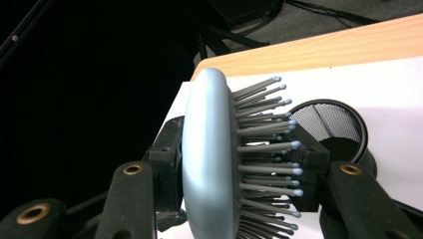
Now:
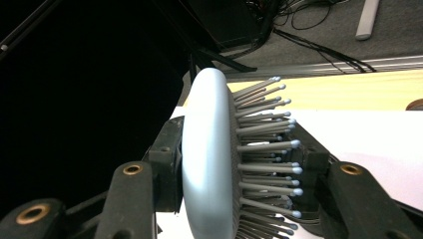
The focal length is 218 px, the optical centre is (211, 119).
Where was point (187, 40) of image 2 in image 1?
[194, 19]
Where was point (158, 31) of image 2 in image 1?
[164, 12]
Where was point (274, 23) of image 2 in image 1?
out of view
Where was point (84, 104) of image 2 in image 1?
[97, 90]
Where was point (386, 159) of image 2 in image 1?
[413, 111]
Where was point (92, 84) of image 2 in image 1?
[103, 70]
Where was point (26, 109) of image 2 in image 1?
[43, 98]
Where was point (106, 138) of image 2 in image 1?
[121, 124]
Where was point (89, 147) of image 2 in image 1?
[106, 133]
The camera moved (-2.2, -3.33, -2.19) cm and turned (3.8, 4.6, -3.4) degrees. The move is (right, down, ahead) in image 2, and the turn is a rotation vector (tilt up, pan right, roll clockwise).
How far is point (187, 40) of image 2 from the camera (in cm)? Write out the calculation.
Match in image 1: (194, 19)
Lens distortion: small
Without the rotation = (194, 19) rotated by (-3.8, -4.6, 3.4) degrees = (182, 34)
Parallax in y = 34 - 40 = -6 px, too small to triangulate
Depth by eye ≈ 147.3 cm
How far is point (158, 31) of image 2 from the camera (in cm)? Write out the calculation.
Match in image 1: (164, 12)
Lens distortion: small
Without the rotation = (164, 12) rotated by (-3.8, -4.6, 3.4) degrees = (153, 24)
Parallax in y = 24 - 31 = -7 px, too small to triangulate
Depth by eye ≈ 144.2 cm
